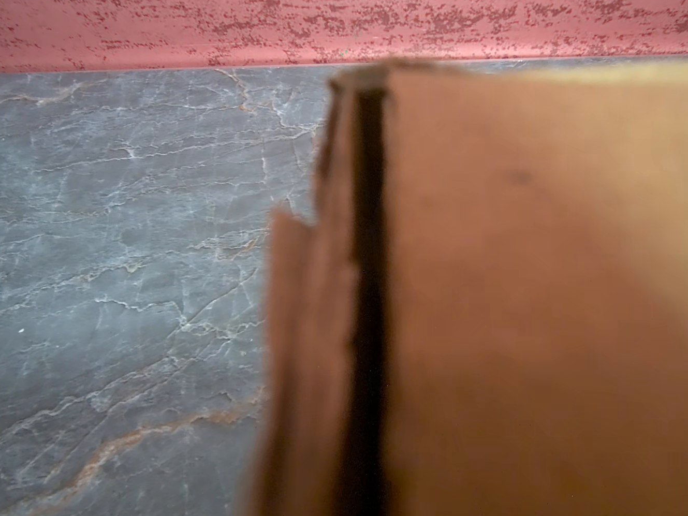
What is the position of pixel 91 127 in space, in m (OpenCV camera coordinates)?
(-0.193, -0.096, 0.304)

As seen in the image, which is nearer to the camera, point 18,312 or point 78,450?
point 78,450

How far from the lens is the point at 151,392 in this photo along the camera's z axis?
193mm

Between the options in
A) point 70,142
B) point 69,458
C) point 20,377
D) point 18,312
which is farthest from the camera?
point 70,142

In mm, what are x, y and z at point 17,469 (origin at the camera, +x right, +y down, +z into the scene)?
(-147, 90, 189)

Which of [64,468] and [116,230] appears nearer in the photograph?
[64,468]

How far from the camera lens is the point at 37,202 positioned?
0.895 ft

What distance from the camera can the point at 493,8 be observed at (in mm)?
258

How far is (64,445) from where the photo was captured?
0.189 m

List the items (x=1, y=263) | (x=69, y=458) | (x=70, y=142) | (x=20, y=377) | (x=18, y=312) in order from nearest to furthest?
1. (x=69, y=458)
2. (x=20, y=377)
3. (x=18, y=312)
4. (x=1, y=263)
5. (x=70, y=142)

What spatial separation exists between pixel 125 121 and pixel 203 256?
15.0 centimetres

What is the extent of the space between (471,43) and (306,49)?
14.7cm

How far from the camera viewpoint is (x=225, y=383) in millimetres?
187

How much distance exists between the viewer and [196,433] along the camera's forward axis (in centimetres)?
17.9

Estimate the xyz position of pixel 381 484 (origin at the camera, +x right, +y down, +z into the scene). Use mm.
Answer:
(8, 44, 73)

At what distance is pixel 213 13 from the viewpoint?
0.309m

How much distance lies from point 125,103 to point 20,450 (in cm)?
23.5

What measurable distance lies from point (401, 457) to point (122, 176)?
0.271 m

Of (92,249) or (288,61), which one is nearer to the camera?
(92,249)

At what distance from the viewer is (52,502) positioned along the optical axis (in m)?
0.179

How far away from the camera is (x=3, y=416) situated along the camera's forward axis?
0.665 ft

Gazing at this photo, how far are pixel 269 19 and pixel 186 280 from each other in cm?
21.9

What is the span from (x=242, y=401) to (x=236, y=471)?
2.7 centimetres
